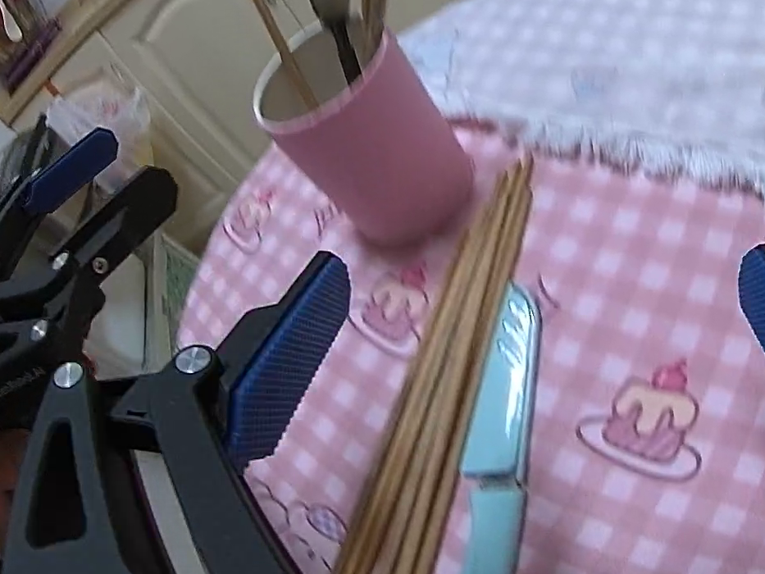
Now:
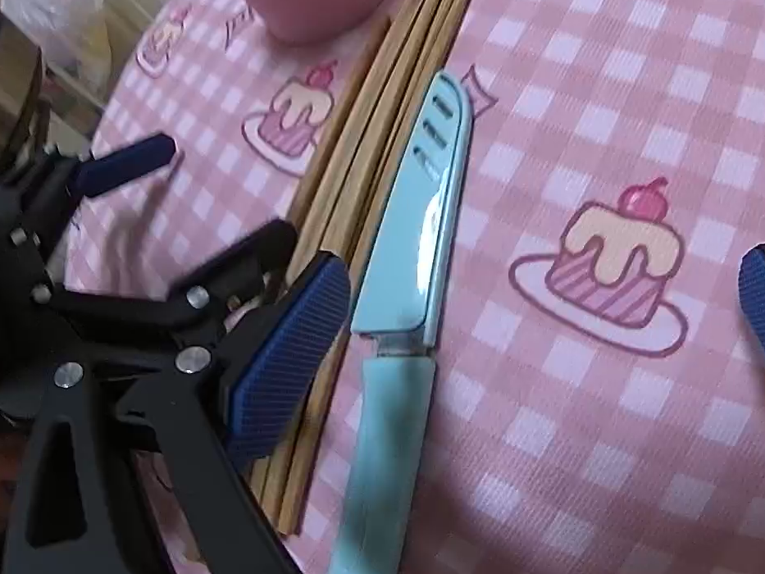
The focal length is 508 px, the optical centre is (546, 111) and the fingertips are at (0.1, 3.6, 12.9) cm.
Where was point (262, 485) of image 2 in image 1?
out of view
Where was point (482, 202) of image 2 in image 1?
[553, 381]
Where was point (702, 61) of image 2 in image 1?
[713, 269]
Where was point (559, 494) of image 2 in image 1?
[614, 572]
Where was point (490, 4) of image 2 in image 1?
[549, 223]
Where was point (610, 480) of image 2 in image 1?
[649, 562]
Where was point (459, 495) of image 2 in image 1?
out of view
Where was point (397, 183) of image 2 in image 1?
[487, 367]
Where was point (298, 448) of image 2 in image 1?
[422, 553]
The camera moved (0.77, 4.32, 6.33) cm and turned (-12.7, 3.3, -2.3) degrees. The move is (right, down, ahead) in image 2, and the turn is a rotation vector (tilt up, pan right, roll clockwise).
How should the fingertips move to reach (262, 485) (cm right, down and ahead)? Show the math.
Match in image 1: out of view, so can't triangulate
Depth: about 11.6 cm
Right of the camera: about -9.6 cm
Down from the camera: about 12.8 cm
Offset = (right, down, depth) - fingertips = (-9.6, 12.8, 11.6) - (0.1, 3.6, 12.9) = (-9.7, 9.2, -1.3) cm
Would closing now pinch that exact spot? no
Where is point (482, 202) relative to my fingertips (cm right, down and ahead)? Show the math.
Match in image 1: (553, 381)
Lens distortion: too large to triangulate
Depth: about 16.1 cm
Right of the camera = (x - centre x) * depth / focal length = (482 - 546) * 16.1 / 508 = -2.0 cm
Down from the camera = (y - centre y) * depth / focal length = (202 - 111) * 16.1 / 508 = 2.9 cm
Offset = (right, down, depth) - fingertips = (-2.0, 2.9, 16.1) - (0.1, 3.6, 12.9) = (-2.1, -0.7, 3.2) cm
Would closing now pinch that exact spot? no
